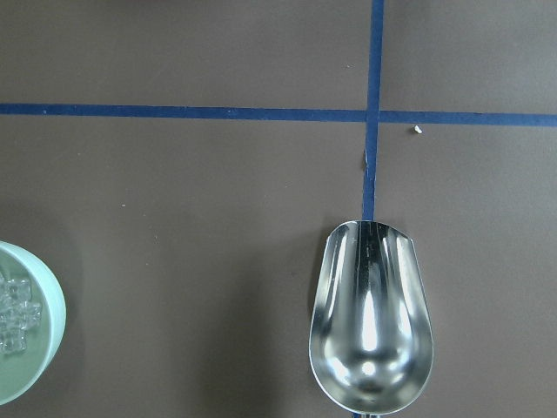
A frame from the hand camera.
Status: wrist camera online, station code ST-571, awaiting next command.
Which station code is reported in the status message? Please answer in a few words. Station code ST-571
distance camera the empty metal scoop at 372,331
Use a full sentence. The empty metal scoop at 372,331 lies at roughly 32.5 centimetres from the camera.
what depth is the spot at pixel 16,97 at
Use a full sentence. The distance between the camera and the spot at pixel 16,97 comes out to 35.6 centimetres.
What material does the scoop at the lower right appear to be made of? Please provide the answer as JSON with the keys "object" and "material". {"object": "scoop", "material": "metal"}
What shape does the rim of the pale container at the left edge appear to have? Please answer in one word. Round
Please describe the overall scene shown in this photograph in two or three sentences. The photograph shows a brownish-grey surface crossed by two blue lines that meet towards the upper right. A shiny, empty scoop rests at the lower right. A pale green container holding clear, chunky pieces is partly visible at the left edge.
